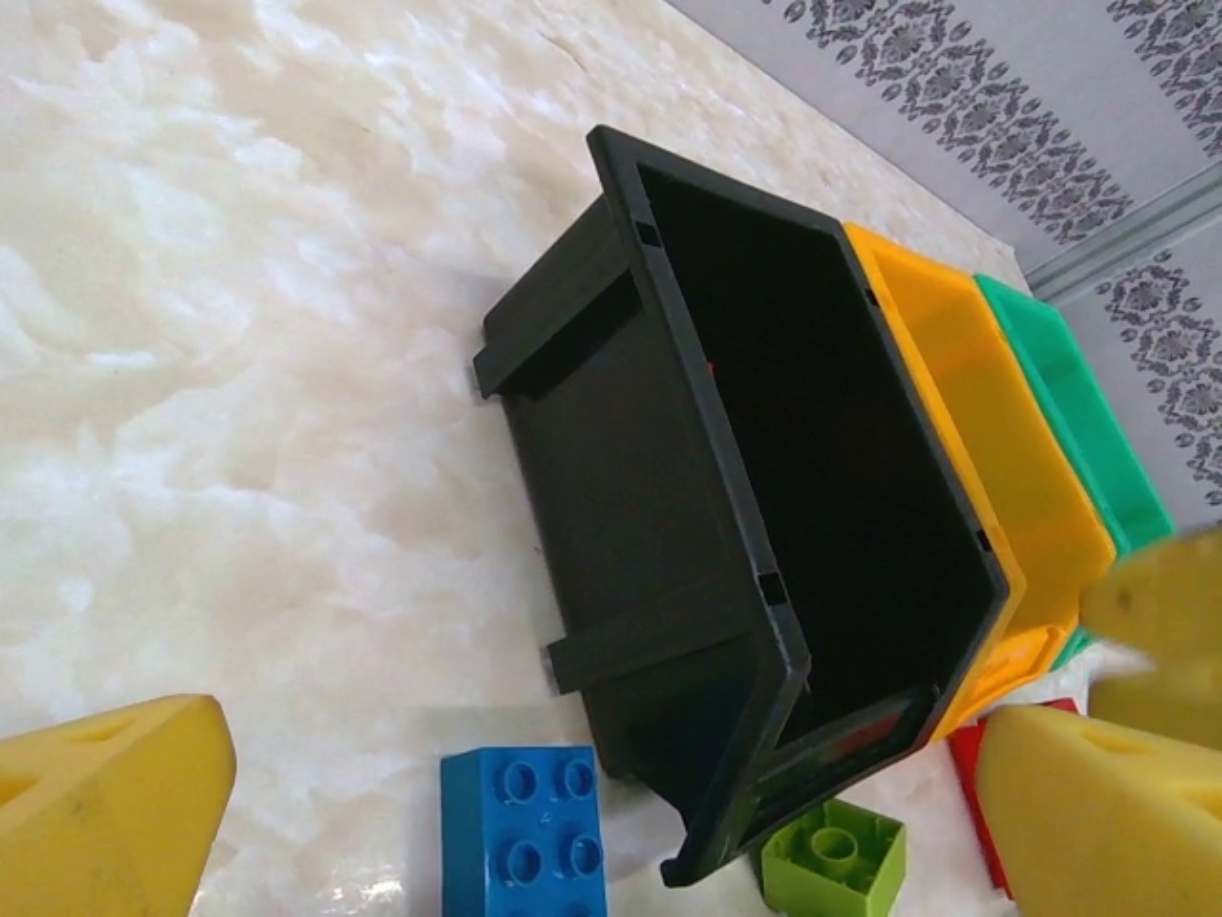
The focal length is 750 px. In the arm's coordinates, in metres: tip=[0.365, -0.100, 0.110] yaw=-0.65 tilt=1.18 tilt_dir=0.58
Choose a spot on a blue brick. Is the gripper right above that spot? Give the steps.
Blue brick: at (526, 831)
Going straight down, the gripper lands at: (315, 830)
Offset right in the picture ≈ 0.039 m
Offset up in the picture ≈ 0.001 m
Picture right, in the arm's axes = (cos(yaw), sin(yaw)) = (cos(-0.65), sin(-0.65)) = (0.796, -0.605)
Picture up, in the arm's axes = (-sin(yaw), cos(yaw)) = (0.605, 0.796)
Move = offset right · picture right + offset up · picture up = 0.039 · (0.796, -0.605) + 0.001 · (0.605, 0.796) = (0.032, -0.023) m
New position = tip + move = (0.365, -0.100) + (0.032, -0.023) = (0.397, -0.123) m
Distance to move = √(0.032² + (-0.023)²) = 0.039 m
Lined up (within 0.02 m)? 0.039 ≥ 0.02, so no
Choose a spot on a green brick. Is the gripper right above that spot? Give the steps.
Green brick: at (837, 856)
Going straight down, the gripper lands at: (315, 830)
Offset right in the picture ≈ 0.147 m
Offset up in the picture ≈ 0.005 m, after correcting for the viewing angle (in raw pixels, the point is below the landing spot)
Picture right, in the arm's axes = (cos(yaw), sin(yaw)) = (cos(-0.65), sin(-0.65)) = (0.796, -0.605)
Picture up, in the arm's axes = (-sin(yaw), cos(yaw)) = (0.605, 0.796)
Move = offset right · picture right + offset up · picture up = 0.147 · (0.796, -0.605) + 0.005 · (0.605, 0.796) = (0.120, -0.085) m
New position = tip + move = (0.365, -0.100) + (0.120, -0.085) = (0.485, -0.185) m
Distance to move = √(0.120² + (-0.085)²) = 0.147 m
Lined up (within 0.02 m)? 0.147 ≥ 0.02, so no
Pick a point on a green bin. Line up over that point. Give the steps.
Green bin: at (1079, 411)
Going straight down, the gripper lands at: (315, 830)
Offset right in the picture ≈ 0.347 m
Offset up in the picture ≈ 0.234 m
Picture right, in the arm's axes = (cos(yaw), sin(yaw)) = (cos(-0.65), sin(-0.65)) = (0.796, -0.605)
Picture up, in the arm's axes = (-sin(yaw), cos(yaw)) = (0.605, 0.796)
Move = offset right · picture right + offset up · picture up = 0.347 · (0.796, -0.605) + 0.234 · (0.605, 0.796) = (0.418, -0.024) m
New position = tip + move = (0.365, -0.100) + (0.418, -0.024) = (0.783, -0.124) m
Distance to move = √(0.418² + (-0.024)²) = 0.419 m
Lined up to begin with (within 0.02 m)? 0.419 ≥ 0.02, so no
